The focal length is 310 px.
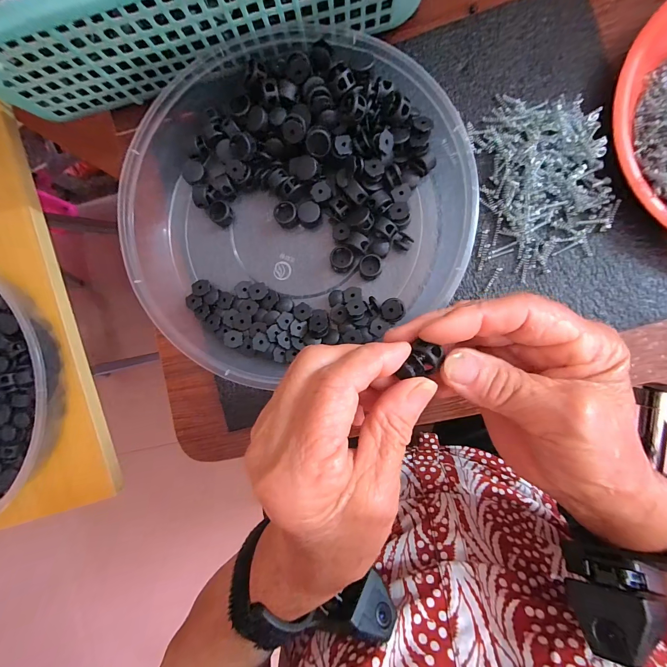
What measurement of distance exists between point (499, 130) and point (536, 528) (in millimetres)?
313

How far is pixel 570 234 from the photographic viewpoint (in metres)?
0.217

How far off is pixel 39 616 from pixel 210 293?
180.0 centimetres

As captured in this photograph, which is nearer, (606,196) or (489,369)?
(489,369)

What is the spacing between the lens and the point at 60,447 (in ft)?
0.871

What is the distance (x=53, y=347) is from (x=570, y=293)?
412 mm

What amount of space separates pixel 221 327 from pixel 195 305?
0.026m

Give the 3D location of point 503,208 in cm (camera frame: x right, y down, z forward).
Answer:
(12.2, -8.9, 22.0)

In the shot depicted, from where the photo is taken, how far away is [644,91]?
0.693 feet

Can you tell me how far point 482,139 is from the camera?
0.221 metres

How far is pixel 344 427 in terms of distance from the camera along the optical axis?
116mm

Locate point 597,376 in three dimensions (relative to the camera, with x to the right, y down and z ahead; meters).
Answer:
(0.117, 0.019, 0.136)

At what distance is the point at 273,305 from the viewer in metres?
0.230

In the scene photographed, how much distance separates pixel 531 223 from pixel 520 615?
25.4 centimetres

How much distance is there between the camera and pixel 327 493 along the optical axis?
0.355 ft

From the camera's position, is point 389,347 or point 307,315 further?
point 307,315

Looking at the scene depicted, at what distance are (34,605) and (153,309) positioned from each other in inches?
69.92

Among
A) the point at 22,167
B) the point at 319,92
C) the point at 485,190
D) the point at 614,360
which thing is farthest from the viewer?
the point at 22,167

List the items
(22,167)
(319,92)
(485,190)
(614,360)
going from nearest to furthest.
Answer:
(614,360)
(319,92)
(485,190)
(22,167)

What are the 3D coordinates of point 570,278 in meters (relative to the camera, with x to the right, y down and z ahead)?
(0.169, -0.039, 0.219)

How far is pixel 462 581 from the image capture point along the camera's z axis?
0.666 feet

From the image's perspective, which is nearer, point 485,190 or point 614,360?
point 614,360

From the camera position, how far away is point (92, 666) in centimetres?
122.8
